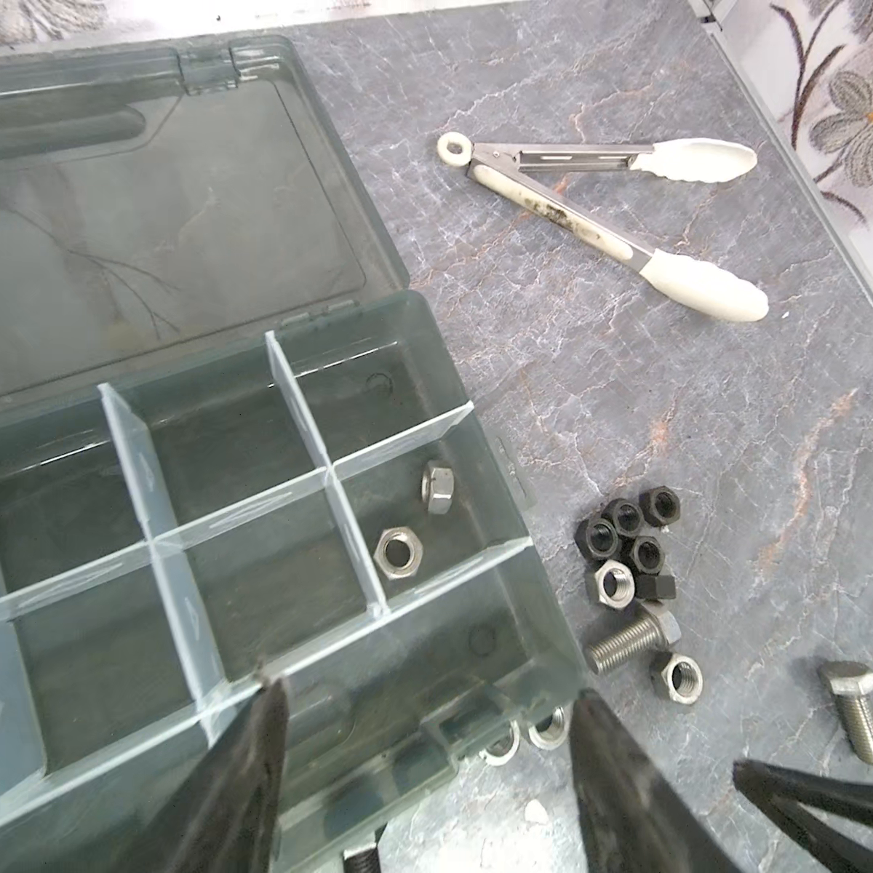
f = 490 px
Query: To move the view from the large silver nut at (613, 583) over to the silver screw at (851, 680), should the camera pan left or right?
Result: right
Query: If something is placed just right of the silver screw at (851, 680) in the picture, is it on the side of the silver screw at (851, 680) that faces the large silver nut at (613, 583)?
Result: no
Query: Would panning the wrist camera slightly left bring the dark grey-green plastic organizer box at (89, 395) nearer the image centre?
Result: yes
